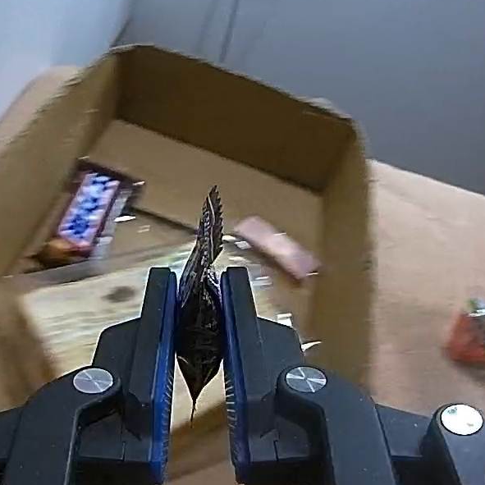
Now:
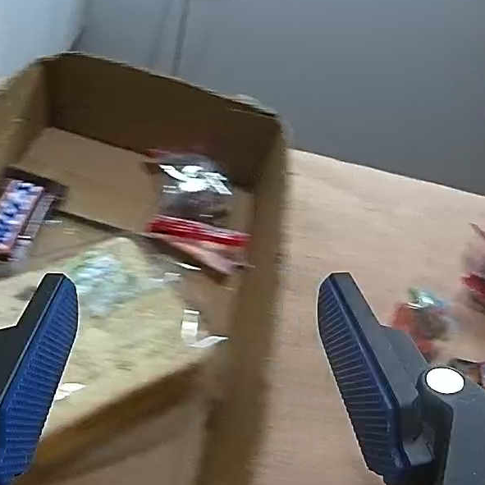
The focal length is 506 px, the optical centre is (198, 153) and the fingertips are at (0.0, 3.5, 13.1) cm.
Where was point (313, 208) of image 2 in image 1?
[381, 215]
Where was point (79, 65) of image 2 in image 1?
[153, 58]
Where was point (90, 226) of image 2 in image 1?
[167, 225]
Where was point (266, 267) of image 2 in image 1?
[352, 273]
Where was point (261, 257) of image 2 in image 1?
[342, 262]
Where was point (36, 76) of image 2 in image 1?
[111, 67]
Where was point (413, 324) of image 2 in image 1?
[473, 333]
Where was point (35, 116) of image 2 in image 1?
[106, 107]
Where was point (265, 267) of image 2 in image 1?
[350, 273]
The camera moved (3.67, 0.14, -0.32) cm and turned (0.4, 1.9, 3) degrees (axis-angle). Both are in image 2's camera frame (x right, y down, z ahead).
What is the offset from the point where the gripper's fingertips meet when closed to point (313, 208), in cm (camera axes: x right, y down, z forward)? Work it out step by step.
In image 1: (381, 215)
Lens distortion: too large to triangulate
Estimated depth ≈ 35.5 cm
Right of the camera ≈ 8.3 cm
Down from the camera ≈ 3.9 cm
From the fingertips = (right, down, depth) - fingertips = (8.3, 3.9, 35.5) - (0.0, 3.5, 13.1) = (8.3, 0.4, 22.4) cm
Between the fingers? no
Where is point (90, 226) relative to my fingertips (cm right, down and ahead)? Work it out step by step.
In image 1: (167, 225)
Lens distortion: small
Without the rotation = (167, 225) rotated by (-0.4, -1.9, -3) degrees = (154, 231)
Disparity in x = 154 - 90 = 64 px
Pixels from centre = 154 - 198 = -44 px
Depth = (focal length × move right - pixels from centre × move ahead) / disparity = (506 × 3.67 - (-44) × (-0.32)) / 64 = (1857.02 - 14.08) / 64 = 1842.94 / 64 = 28.8 cm
Right of the camera ≈ -6.3 cm
Down from the camera ≈ 4.3 cm
From the fingertips = (right, down, depth) - fingertips = (-6.3, 4.3, 28.8) - (0.0, 3.5, 13.1) = (-6.3, 0.8, 15.7) cm
Between the fingers? no
